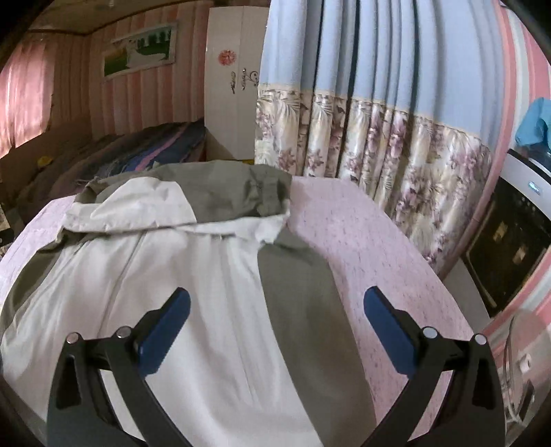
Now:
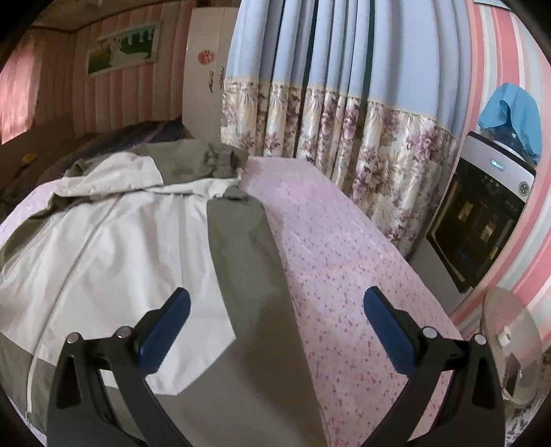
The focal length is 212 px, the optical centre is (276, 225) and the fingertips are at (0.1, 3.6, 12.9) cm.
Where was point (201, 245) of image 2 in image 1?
[258, 319]
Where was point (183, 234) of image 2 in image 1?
[232, 301]
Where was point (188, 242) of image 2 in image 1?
[241, 313]
